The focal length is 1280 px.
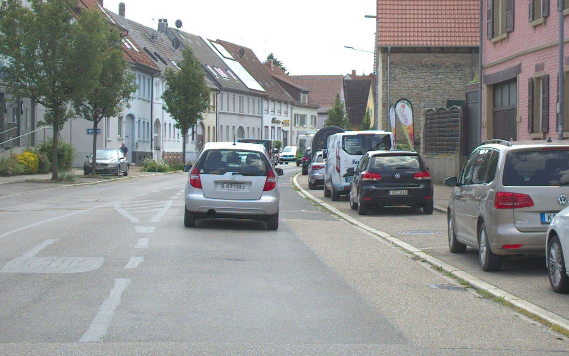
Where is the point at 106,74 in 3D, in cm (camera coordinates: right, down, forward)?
(-784, -453, 5623)

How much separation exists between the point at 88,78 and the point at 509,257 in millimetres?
40861

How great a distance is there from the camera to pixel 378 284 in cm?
1422

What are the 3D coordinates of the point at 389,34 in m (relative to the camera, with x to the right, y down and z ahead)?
(5.81, -7.85, 70.29)

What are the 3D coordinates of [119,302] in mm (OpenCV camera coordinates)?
(-1558, 1168, 12036)

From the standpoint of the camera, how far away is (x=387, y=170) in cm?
2906

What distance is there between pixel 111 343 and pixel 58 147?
5669cm

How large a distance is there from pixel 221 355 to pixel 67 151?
188 feet

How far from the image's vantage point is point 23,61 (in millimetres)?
66462

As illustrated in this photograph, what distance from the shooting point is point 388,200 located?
2944 centimetres

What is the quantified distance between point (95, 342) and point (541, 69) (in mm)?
28008

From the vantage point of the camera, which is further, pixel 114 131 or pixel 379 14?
pixel 114 131

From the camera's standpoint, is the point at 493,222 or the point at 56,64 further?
the point at 56,64

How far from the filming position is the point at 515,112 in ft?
130

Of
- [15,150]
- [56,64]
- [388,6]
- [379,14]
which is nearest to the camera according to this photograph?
[56,64]

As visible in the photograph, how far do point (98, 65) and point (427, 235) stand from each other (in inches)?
1379

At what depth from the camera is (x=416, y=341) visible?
10.2 meters

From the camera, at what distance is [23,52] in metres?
54.2

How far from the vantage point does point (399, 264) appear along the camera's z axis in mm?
17064

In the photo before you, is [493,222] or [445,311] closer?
[445,311]

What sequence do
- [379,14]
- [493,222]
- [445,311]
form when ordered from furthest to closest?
1. [379,14]
2. [493,222]
3. [445,311]

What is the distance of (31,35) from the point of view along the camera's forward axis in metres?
54.6

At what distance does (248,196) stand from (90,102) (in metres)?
41.7
